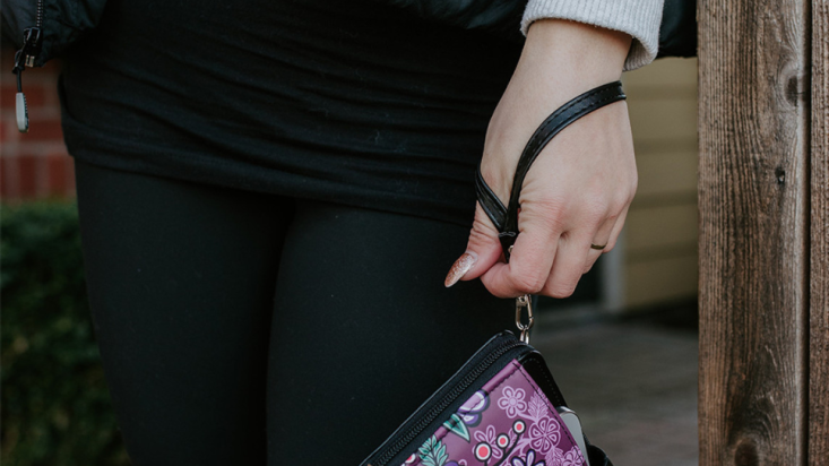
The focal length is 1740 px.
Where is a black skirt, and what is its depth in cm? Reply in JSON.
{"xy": [284, 93], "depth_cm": 84.0}
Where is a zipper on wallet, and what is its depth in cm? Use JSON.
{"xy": [409, 436], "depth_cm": 77.5}
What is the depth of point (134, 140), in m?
0.889
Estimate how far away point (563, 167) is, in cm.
76.7
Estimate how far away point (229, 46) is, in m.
0.850
